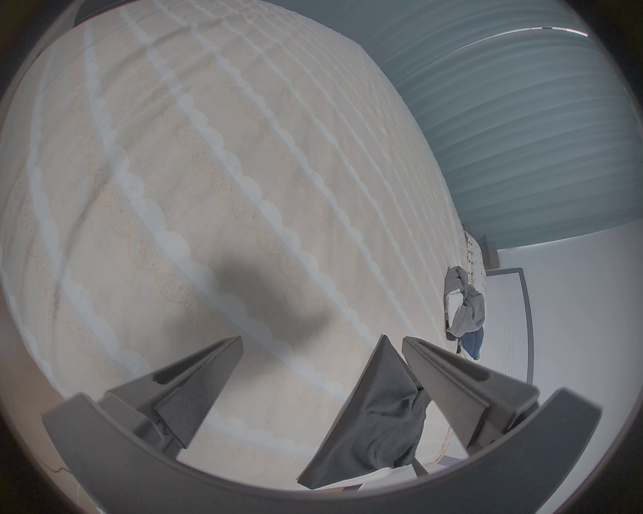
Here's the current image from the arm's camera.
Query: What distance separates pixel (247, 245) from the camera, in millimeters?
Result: Roughly 131 mm.
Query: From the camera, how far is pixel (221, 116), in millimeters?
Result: About 123 mm.
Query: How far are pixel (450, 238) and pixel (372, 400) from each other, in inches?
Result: 29.1 in
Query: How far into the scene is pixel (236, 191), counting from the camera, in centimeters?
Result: Approximately 13.0 cm.
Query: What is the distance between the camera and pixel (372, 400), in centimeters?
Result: The depth is 17.7 cm.
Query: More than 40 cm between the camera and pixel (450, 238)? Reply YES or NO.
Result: YES
